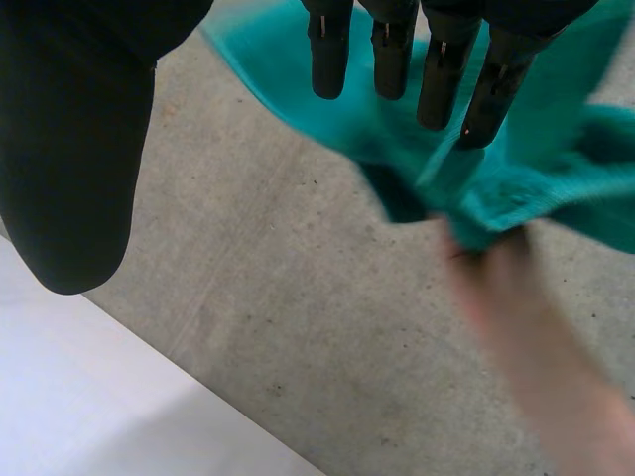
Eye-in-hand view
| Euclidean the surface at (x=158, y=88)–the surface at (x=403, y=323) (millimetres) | 654 |
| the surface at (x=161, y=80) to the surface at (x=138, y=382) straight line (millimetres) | 569 |
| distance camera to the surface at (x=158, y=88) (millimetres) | 780 |
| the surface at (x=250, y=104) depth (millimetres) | 741 |
